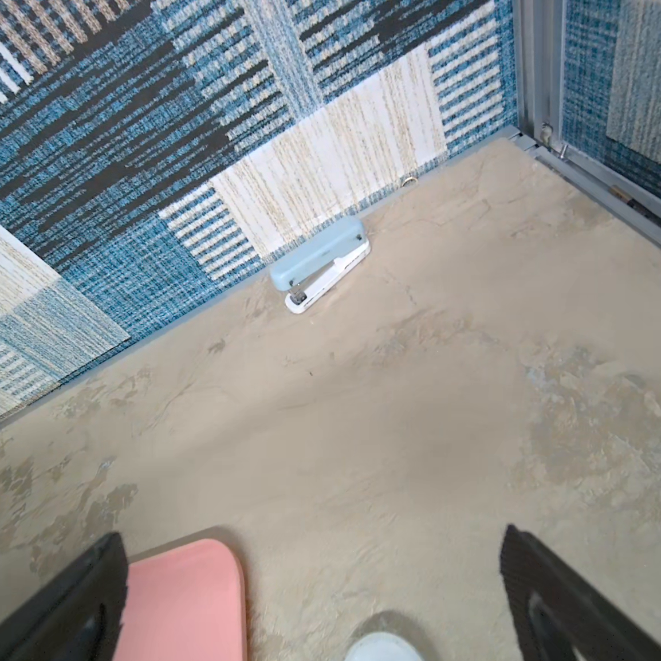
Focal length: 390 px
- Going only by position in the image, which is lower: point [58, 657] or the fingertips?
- Point [58, 657].
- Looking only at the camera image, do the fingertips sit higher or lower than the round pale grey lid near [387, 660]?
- Higher.
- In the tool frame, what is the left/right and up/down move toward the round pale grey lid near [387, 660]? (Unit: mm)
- Right by 38 mm; down by 156 mm.
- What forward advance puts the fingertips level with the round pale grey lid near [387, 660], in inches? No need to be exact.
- ~2 in.
